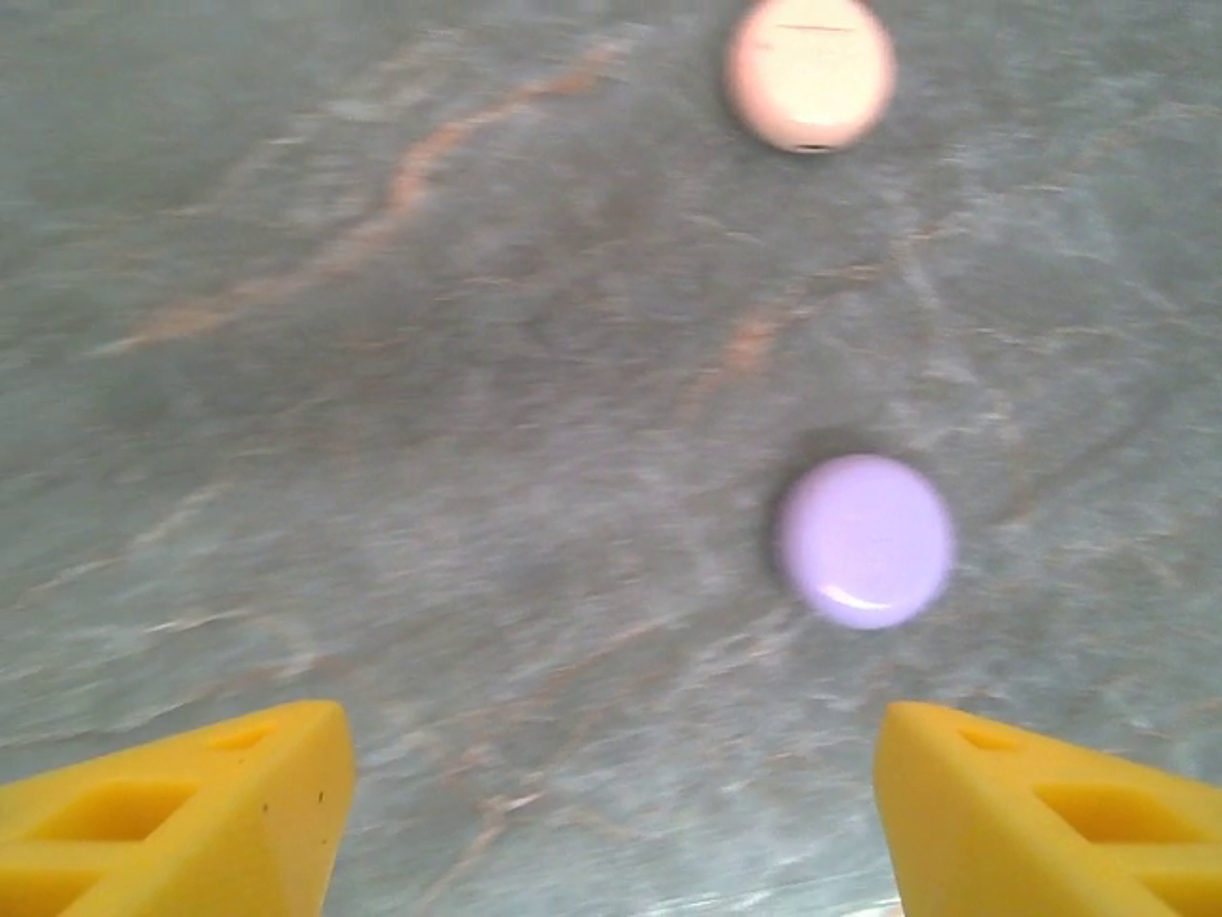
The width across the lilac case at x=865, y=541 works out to 1.9 inches.
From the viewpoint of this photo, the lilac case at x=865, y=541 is 8.2 inches away.
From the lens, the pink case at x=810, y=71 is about 8.8 inches away.
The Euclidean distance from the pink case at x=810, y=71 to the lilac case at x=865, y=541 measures 5.5 inches.
